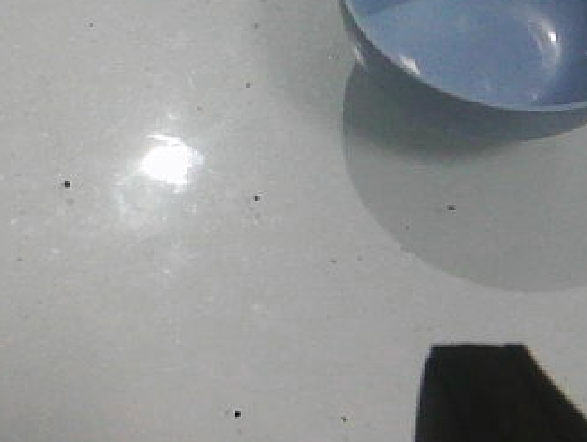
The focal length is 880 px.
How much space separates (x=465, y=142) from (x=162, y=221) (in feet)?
0.432

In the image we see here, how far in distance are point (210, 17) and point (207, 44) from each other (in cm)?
1.6

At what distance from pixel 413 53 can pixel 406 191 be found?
70 mm

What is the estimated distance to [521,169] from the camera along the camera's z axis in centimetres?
37.3

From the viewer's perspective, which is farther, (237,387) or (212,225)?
(212,225)

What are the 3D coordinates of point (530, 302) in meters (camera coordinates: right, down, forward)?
(0.089, 0.031, 0.344)

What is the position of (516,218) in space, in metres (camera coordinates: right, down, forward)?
(0.088, -0.001, 0.362)

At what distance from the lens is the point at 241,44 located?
39.4 cm

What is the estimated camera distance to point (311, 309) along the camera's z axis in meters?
0.337

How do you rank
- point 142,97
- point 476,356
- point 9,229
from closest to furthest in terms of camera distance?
point 476,356
point 9,229
point 142,97

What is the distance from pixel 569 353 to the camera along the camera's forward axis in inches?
13.23

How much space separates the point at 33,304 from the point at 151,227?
5.5cm

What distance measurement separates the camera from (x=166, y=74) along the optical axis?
38.3 cm

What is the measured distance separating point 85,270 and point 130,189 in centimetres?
3.9

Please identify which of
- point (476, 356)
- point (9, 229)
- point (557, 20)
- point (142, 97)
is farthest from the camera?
point (557, 20)

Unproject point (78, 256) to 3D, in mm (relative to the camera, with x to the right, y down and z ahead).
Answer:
(-84, 14, 340)

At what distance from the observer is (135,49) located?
1.273ft

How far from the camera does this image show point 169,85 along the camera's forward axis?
1.248 ft

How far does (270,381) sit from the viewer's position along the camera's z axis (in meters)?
0.323

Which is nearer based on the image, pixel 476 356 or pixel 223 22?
pixel 476 356

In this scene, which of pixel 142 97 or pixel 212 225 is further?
pixel 142 97

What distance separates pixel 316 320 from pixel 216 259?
4.5cm

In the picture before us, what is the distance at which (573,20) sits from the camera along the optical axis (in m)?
0.398
